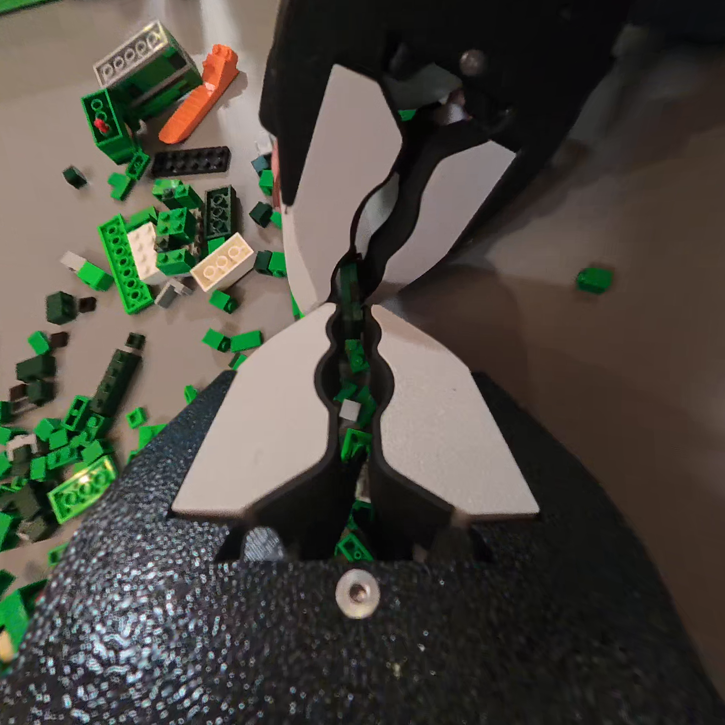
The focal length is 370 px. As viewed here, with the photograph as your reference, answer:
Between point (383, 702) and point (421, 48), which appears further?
point (421, 48)

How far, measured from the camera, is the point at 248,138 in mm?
212

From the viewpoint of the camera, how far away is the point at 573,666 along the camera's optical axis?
47 mm

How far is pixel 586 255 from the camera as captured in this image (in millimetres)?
167

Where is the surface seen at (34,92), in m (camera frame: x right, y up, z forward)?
(-0.243, 0.200, 0.251)

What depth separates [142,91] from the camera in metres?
0.21

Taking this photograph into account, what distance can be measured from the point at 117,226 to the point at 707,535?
0.31 metres

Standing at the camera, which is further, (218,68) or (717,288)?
(218,68)

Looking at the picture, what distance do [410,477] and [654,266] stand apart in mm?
162

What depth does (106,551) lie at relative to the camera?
5.9 centimetres

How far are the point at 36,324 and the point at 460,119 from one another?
0.25m

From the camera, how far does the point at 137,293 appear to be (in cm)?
19.8

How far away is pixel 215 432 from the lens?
3.10 inches

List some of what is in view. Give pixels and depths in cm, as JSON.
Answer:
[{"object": "black plate", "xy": [191, 160], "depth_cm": 20.9}, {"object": "orange brick separator", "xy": [200, 102], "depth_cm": 21.6}, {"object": "part-built green block", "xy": [147, 75], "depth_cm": 20.0}, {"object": "green brick", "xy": [595, 279], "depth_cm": 15.6}, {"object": "grey table", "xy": [627, 373], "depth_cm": 15.5}]

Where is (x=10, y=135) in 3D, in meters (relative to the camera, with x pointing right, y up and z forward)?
(-0.252, 0.164, 0.246)

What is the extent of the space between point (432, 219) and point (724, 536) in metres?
0.15

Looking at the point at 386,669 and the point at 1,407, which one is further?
the point at 1,407

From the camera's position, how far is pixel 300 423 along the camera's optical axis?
8.1 centimetres
